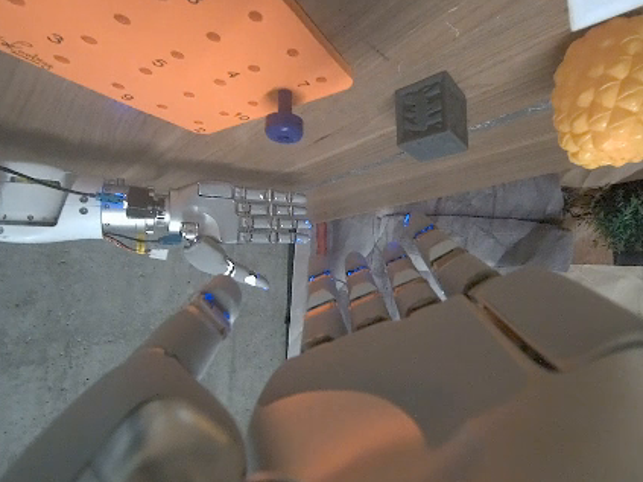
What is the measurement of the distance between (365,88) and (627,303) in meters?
0.472

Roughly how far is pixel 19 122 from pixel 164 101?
20.8cm

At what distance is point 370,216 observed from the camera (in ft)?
2.810

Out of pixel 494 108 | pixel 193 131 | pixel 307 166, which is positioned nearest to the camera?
pixel 494 108

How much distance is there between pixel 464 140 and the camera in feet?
1.014

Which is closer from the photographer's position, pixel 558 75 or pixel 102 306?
pixel 558 75

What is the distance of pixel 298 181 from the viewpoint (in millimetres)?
610

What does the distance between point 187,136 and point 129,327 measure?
0.574 metres

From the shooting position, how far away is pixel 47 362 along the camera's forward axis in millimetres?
758

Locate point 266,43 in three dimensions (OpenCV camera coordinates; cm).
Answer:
(-3.9, -13.4, 25.6)

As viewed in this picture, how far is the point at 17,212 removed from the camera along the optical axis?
1.247 ft

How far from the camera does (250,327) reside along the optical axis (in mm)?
1014

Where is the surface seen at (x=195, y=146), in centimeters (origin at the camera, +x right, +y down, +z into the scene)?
(-16.2, -11.4, 47.1)

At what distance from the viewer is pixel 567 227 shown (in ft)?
1.681

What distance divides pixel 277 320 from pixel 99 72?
0.841 meters

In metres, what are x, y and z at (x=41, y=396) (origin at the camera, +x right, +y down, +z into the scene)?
(-0.546, 0.282, 0.751)

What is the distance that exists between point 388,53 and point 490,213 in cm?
46.1

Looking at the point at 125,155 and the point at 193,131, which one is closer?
the point at 193,131

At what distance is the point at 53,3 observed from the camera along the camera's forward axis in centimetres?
23.4

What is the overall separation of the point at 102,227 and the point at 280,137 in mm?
249

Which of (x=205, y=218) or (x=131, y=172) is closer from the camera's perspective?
(x=205, y=218)

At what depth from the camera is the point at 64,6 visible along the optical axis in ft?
0.773

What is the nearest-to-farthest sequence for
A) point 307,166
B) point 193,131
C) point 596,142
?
point 596,142, point 193,131, point 307,166
